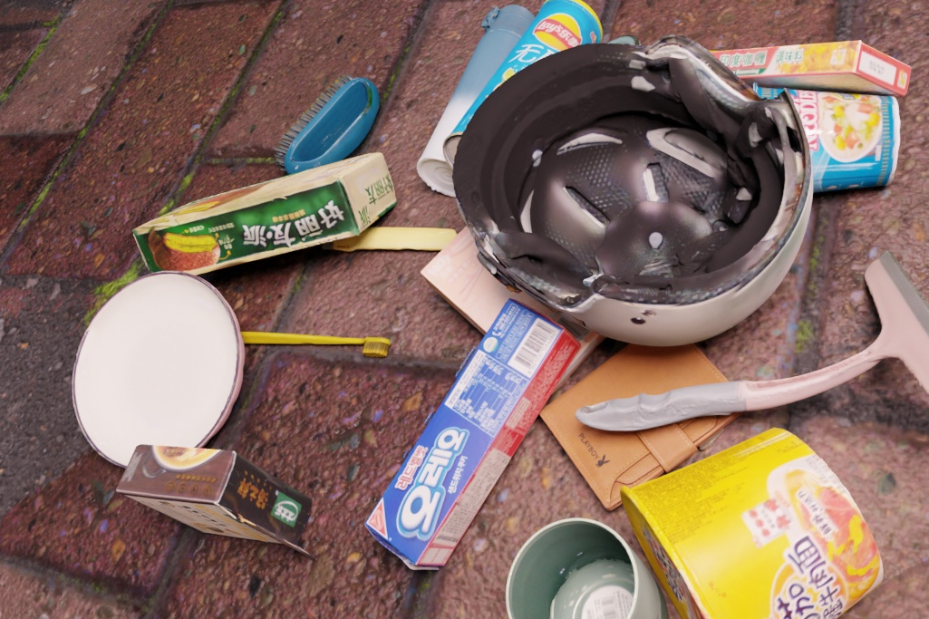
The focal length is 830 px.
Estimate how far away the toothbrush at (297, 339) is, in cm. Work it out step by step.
Edges: (243, 341), (389, 348)
True size across the line of sight ≈ 14.1 cm
Apparent size = √((389 - 243)² + (348 - 341)²) = 146 px
Depth = focal length · true size / apparent size = 830 · 14.1 / 146 = 80.2 cm
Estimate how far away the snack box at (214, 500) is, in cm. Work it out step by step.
Edges: (124, 470), (311, 512)
True size across the line of sight ≈ 15.5 cm
Apparent size = √((311 - 124)² + (512 - 470)²) = 192 px
Depth = focal length · true size / apparent size = 830 · 15.5 / 192 = 67.0 cm
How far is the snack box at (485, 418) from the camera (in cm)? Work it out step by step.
Edges: (547, 319), (396, 557)
True size across the line of sight ≈ 21.6 cm
Apparent size = √((547 - 396)² + (557 - 319)²) = 282 px
Depth = focal length · true size / apparent size = 830 · 21.6 / 282 = 63.6 cm
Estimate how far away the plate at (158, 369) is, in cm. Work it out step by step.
Edges: (160, 272), (160, 445)
True size across the line of sight ≈ 16.9 cm
Apparent size = 445 - 272 = 173 px
Depth = focal length · true size / apparent size = 830 · 16.9 / 173 = 81.1 cm
